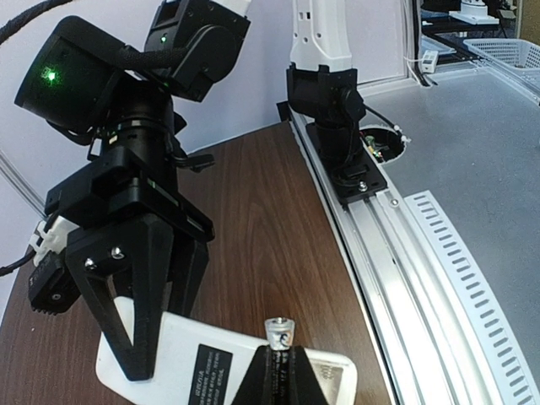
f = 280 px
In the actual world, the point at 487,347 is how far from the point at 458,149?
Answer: 28.9cm.
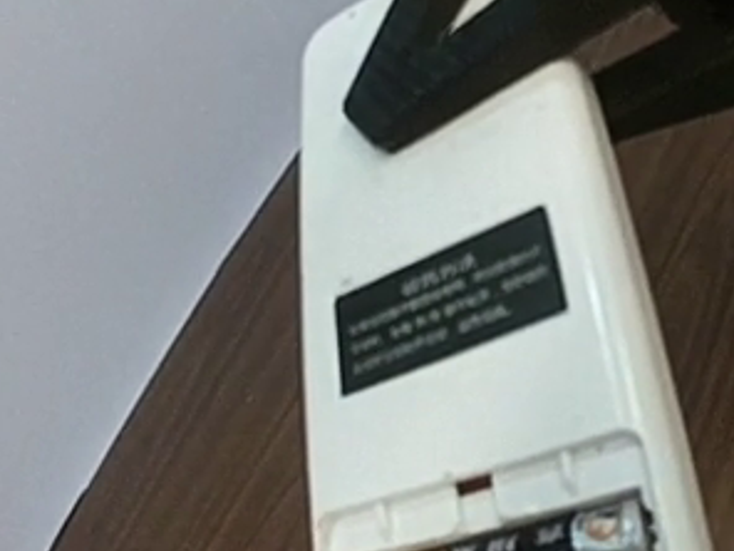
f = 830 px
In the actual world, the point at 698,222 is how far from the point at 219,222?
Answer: 43.9cm.
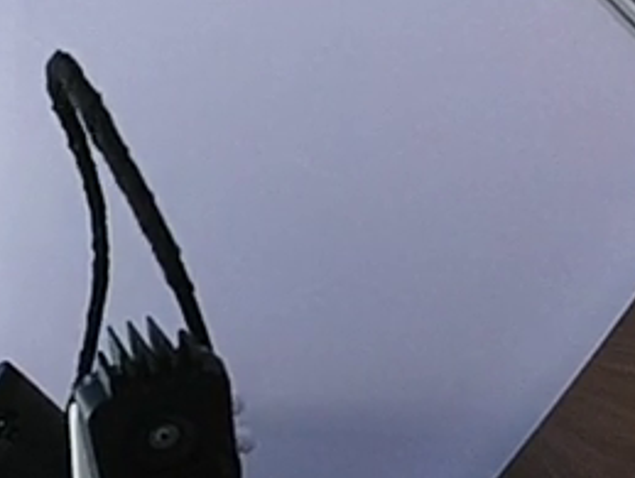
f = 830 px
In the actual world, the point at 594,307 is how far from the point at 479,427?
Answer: 17.0cm.
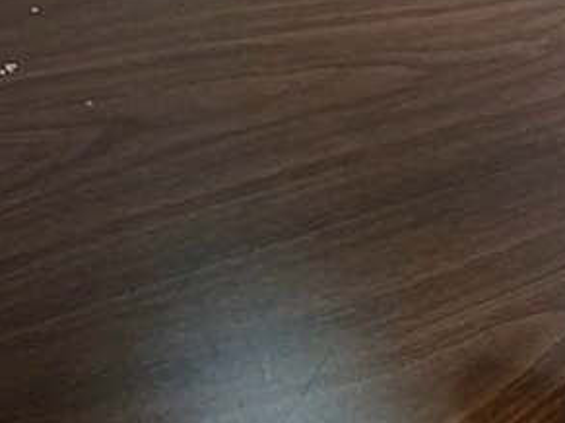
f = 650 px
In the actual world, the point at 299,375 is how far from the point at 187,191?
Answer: 11.2cm.
